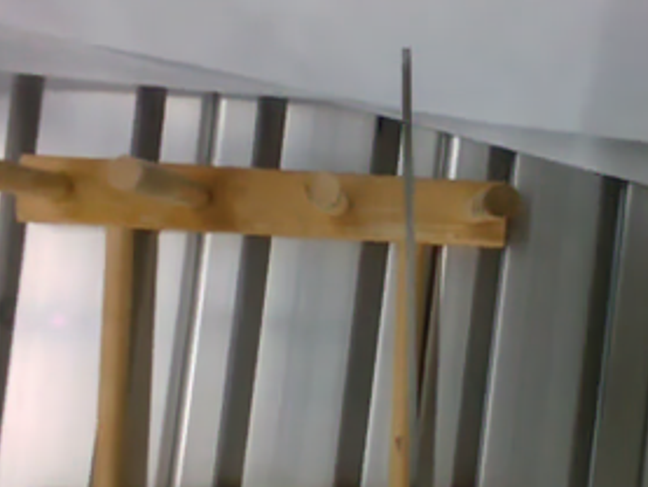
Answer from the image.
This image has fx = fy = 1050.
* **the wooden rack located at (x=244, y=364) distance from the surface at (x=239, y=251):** 4 cm.
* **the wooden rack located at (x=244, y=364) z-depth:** 35 cm.
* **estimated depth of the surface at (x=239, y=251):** 35 cm.
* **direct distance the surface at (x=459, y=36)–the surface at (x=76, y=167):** 13 cm.
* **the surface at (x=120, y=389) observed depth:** 35 cm.
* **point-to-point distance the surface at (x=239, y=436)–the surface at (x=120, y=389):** 4 cm.
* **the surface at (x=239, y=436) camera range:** 35 cm.
